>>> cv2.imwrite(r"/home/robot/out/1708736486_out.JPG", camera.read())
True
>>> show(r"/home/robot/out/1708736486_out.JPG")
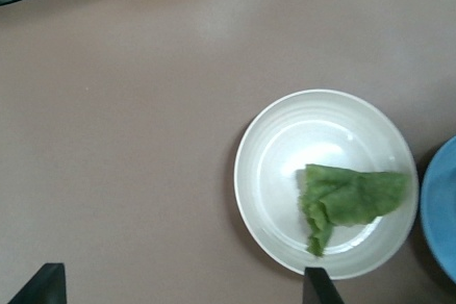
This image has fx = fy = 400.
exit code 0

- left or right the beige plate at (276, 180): Right.
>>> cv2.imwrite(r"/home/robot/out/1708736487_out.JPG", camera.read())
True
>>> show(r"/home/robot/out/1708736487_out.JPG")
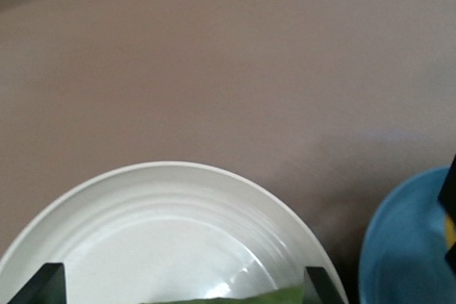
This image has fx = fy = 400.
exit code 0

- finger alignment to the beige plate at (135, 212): 3.7 cm to the left / 0.4 cm up.
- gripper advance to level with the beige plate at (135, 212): 9.1 cm.
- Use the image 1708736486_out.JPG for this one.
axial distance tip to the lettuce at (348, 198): 25.3 cm.
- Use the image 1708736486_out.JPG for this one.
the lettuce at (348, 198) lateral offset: 15.3 cm to the right.
